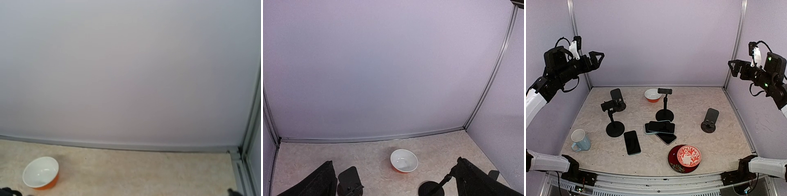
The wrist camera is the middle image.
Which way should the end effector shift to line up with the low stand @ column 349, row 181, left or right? Left.
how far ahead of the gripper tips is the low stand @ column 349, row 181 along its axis About 6 in.
